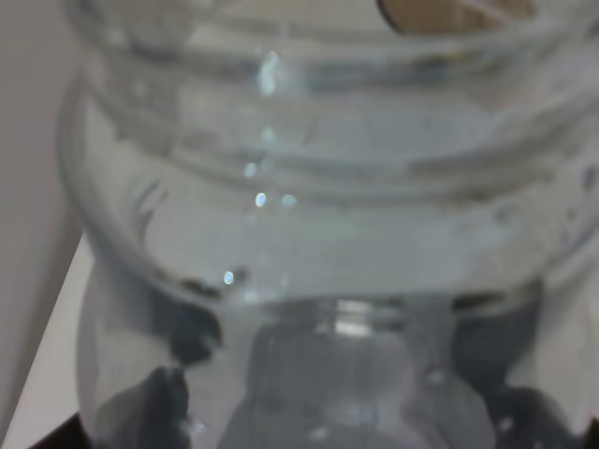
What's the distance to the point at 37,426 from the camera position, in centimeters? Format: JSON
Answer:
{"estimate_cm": 32.1}
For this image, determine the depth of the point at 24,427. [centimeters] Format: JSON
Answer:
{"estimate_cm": 32.7}
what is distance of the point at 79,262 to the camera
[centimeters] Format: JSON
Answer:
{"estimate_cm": 30.6}
